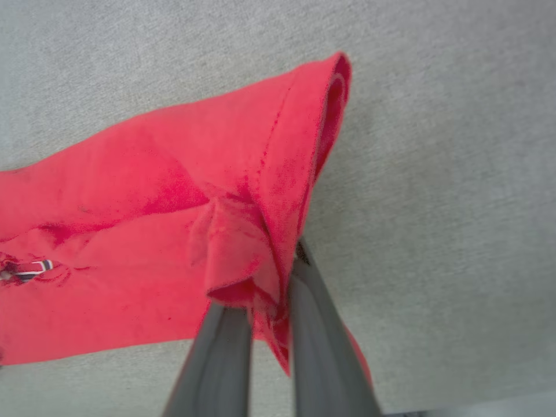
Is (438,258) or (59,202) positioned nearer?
(438,258)

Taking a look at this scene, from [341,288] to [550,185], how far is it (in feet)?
0.371

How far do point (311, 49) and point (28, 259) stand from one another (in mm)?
261

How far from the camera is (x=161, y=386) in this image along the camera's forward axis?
0.635ft

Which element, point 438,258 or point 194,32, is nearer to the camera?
point 438,258

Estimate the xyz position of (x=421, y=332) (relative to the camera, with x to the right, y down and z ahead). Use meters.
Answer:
(0.075, 0.065, 0.149)

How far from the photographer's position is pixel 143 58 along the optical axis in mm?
188

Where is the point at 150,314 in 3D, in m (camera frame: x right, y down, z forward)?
(-0.087, 0.072, 0.188)

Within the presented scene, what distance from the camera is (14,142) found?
22.1 centimetres

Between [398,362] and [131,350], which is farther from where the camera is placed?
[131,350]

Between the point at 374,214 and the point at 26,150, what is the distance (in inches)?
10.58

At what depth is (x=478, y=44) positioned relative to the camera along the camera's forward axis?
142 millimetres

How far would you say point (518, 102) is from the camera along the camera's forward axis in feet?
0.450

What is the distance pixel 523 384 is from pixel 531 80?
0.495ft

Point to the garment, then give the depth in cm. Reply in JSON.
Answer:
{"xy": [129, 231], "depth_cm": 17.6}

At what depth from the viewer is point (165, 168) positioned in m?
0.161

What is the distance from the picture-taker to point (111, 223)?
7.39 inches

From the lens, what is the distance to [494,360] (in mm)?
141
